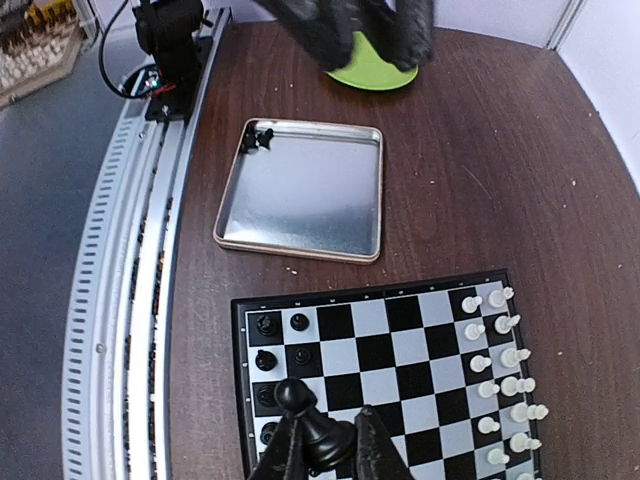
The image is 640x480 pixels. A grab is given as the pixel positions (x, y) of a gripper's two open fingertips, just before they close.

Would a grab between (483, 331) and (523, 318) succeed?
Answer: Yes

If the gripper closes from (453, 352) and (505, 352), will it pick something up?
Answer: No

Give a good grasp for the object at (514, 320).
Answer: [[499, 312], [507, 337]]

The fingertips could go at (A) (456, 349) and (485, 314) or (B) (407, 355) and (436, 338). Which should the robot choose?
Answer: A

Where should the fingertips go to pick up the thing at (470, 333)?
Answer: [[461, 342], [483, 322]]

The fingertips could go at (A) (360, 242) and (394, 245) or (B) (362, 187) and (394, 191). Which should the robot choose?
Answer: B

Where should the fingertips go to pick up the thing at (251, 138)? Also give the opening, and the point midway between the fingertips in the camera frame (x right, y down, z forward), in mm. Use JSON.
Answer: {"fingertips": [[367, 192], [390, 195]], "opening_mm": 25, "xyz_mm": [59, -49, 371]}

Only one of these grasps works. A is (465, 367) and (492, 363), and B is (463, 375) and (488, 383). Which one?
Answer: A

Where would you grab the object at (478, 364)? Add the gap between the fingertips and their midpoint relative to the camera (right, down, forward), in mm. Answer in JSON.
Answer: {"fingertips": [[465, 368], [492, 358]], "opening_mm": 31, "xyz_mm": [143, 117, 279]}

